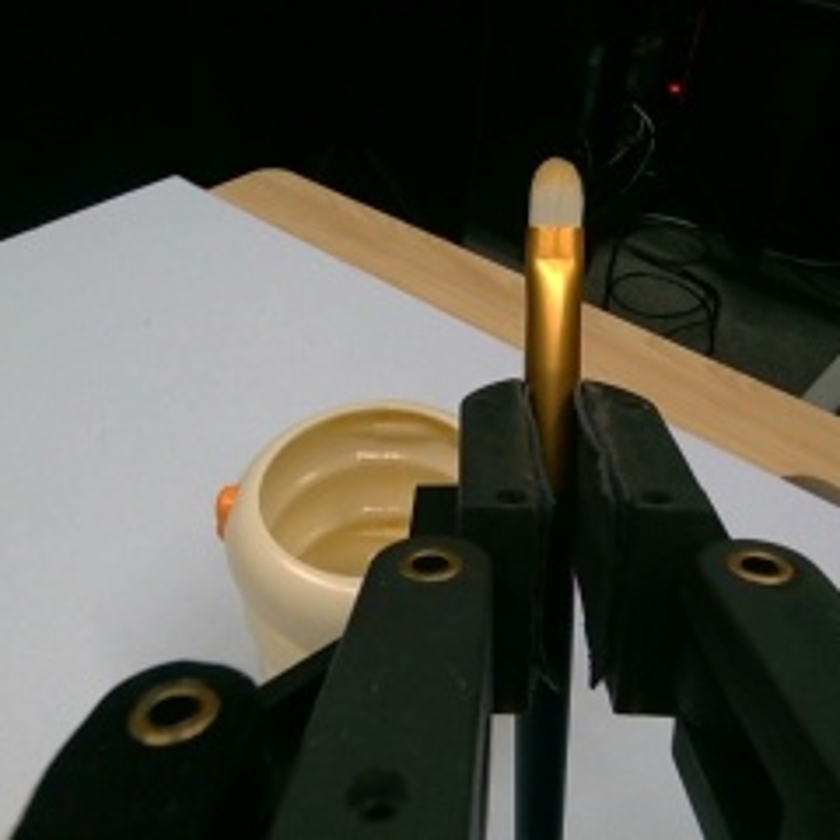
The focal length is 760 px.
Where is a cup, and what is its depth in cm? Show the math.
Position in the image: (320, 502)
Opposite edges: (245, 609), (402, 404)
Apparent size = √((402 − 245)² + (609 − 404)²) = 258 px
Actual size ≈ 9.4 cm
Distance from the camera = focal length × actual size / apparent size = 760 × 9.4 / 258 = 27.7 cm
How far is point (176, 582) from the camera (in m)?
0.341
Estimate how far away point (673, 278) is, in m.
1.881
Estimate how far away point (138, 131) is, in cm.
114.4
